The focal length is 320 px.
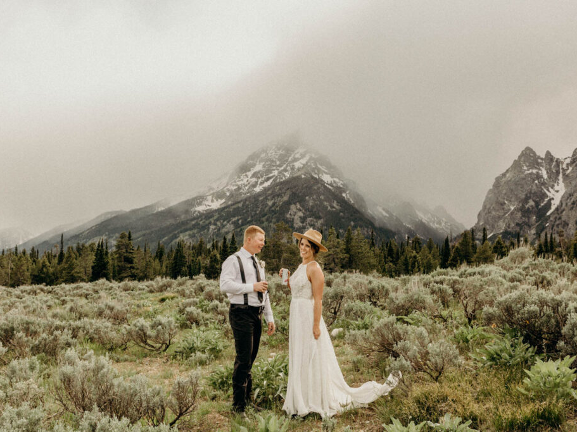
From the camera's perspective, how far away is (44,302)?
13.4 m

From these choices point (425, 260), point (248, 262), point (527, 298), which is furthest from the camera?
point (425, 260)

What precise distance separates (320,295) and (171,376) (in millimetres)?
4044

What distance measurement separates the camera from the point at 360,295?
11.2 meters

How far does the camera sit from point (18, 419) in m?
2.92

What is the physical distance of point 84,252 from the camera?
68808 mm

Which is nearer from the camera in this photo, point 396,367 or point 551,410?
point 551,410

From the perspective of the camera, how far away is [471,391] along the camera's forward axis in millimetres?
4393

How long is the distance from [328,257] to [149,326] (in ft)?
188

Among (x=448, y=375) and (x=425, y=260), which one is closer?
(x=448, y=375)

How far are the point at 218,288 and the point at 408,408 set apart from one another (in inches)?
472

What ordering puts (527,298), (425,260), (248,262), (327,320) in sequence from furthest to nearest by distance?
1. (425,260)
2. (327,320)
3. (527,298)
4. (248,262)

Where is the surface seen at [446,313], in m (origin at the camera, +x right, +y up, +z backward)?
(3.93, -2.46, -8.13)

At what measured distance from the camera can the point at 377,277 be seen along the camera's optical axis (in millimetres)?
18813

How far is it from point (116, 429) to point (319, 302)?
2.82 metres

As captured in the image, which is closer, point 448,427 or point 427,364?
point 448,427

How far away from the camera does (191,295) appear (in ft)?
52.4

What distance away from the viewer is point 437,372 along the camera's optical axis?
492cm

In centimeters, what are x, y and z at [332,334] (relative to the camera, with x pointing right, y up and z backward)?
(118, -320, -862)

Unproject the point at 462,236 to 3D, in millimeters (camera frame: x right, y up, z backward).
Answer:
(39424, -4930, -74363)

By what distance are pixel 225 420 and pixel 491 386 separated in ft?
12.2

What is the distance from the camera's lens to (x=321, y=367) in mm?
4634

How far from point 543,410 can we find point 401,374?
171 centimetres
